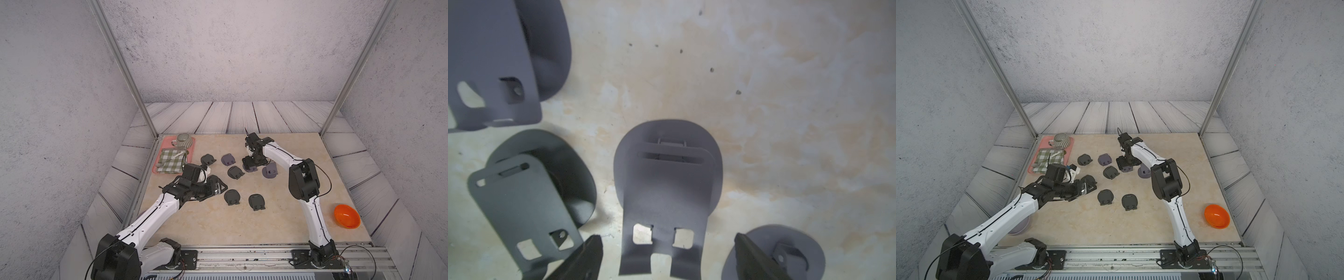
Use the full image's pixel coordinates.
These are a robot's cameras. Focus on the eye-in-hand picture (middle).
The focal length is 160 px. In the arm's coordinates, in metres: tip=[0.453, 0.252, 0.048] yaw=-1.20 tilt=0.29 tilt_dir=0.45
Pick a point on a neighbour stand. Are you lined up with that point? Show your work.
Neighbour stand: pixel (528, 206)
Where the gripper would land: (670, 222)
Gap right in the picture ≈ -0.098 m
Gap up in the picture ≈ 0.010 m
Picture right, in the arm's axes = (cos(yaw), sin(yaw)) = (cos(-1.20), sin(-1.20)) = (0.362, -0.932)
Picture up, in the arm's axes = (-sin(yaw), cos(yaw)) = (0.932, 0.362)
Move = gap right × picture right + gap up × picture up = -0.098 × (0.362, -0.932) + 0.010 × (0.932, 0.362) = (-0.026, 0.095) m
Goal = tip + move = (0.453, 0.252) + (-0.026, 0.095) = (0.427, 0.347) m
Length of the move = √((-0.026)² + 0.095²) = 0.098 m
Lined up (within 0.02 m)? 0.098 ≥ 0.02, so no
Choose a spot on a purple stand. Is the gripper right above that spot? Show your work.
Purple stand: pixel (665, 181)
Where the gripper would land: (670, 222)
Gap right in the picture ≈ -0.003 m
Gap up in the picture ≈ 0.028 m
Picture right, in the arm's axes = (cos(yaw), sin(yaw)) = (cos(-1.20), sin(-1.20)) = (0.362, -0.932)
Picture up, in the arm's axes = (-sin(yaw), cos(yaw)) = (0.932, 0.362)
Move = gap right × picture right + gap up × picture up = -0.003 × (0.362, -0.932) + 0.028 × (0.932, 0.362) = (0.025, 0.013) m
Goal = tip + move = (0.453, 0.252) + (0.025, 0.013) = (0.478, 0.265) m
Length of the move = √(0.025² + 0.013²) = 0.028 m
Lined up (within 0.02 m)? 0.028 ≥ 0.02, so no
